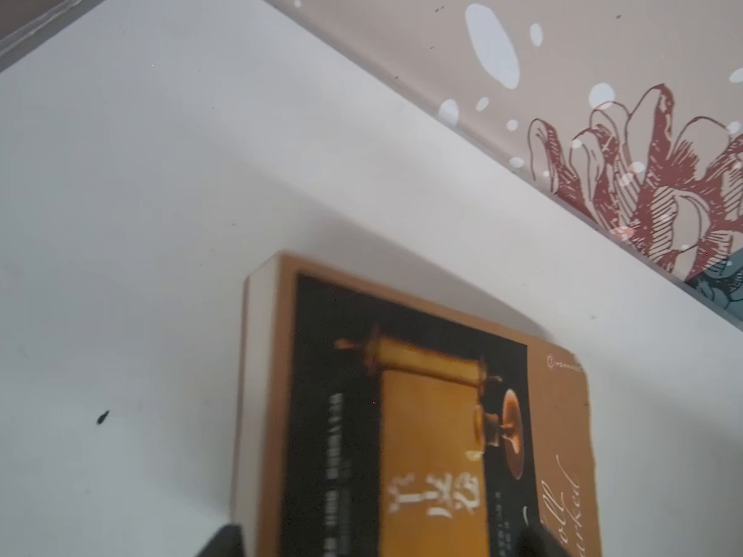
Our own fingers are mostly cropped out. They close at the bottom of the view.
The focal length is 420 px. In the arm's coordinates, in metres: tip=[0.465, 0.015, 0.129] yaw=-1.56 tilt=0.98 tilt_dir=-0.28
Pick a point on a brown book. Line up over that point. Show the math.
Brown book: pixel (374, 482)
Where the gripper would land: (341, 537)
Gap right in the image ≈ 0.012 m
Gap up in the image ≈ 0.014 m
Image right, in the arm's axes = (cos(yaw), sin(yaw)) = (cos(-1.56), sin(-1.56)) = (0.011, -1.000)
Image up, in the arm's axes = (-sin(yaw), cos(yaw)) = (1.000, 0.011)
Move = gap right × image right + gap up × image up = 0.012 × (0.011, -1.000) + 0.014 × (1.000, 0.011) = (0.014, -0.012) m
Goal = tip + move = (0.465, 0.015) + (0.014, -0.012) = (0.479, 0.003) m
Distance to move = √(0.014² + (-0.012)²) = 0.018 m
Lined up before the move (within 0.02 m)? 0.018 < 0.02, so yes
